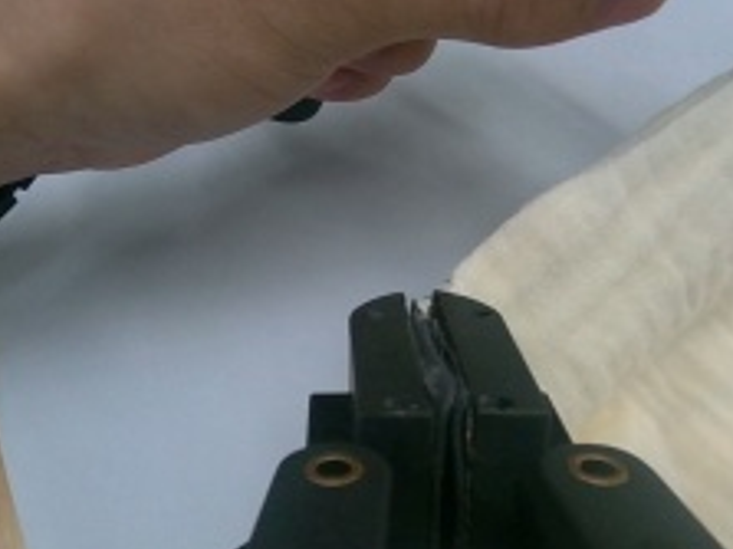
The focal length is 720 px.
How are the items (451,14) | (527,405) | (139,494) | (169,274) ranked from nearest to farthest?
1. (527,405)
2. (451,14)
3. (139,494)
4. (169,274)

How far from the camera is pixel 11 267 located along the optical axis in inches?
8.04

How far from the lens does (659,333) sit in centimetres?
15.9

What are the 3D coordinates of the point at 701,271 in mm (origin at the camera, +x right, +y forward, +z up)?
(74, 159, 1)

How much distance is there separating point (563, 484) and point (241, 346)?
0.379 ft

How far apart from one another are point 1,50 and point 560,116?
14.6 cm

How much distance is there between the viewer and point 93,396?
0.17 meters

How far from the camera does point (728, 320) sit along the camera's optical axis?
0.542 feet

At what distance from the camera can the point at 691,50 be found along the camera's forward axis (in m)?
0.22

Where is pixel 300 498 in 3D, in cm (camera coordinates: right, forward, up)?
(-0.6, 6.6, -2.1)

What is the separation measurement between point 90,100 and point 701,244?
0.13 meters

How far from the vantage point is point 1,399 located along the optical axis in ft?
0.58

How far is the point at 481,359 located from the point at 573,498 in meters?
0.03

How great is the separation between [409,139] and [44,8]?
0.11 meters

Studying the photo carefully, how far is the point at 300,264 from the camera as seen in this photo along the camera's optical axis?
18.7cm

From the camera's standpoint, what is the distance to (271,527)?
0.204 ft

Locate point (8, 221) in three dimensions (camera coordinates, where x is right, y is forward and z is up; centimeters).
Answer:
(-11.0, 21.7, 1.6)

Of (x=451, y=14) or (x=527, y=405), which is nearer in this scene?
(x=527, y=405)

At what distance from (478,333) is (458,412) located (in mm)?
16

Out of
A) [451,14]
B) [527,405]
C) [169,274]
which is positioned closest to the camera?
[527,405]

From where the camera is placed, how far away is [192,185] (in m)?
0.21

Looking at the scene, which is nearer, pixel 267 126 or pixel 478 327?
pixel 478 327

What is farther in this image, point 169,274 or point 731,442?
point 169,274
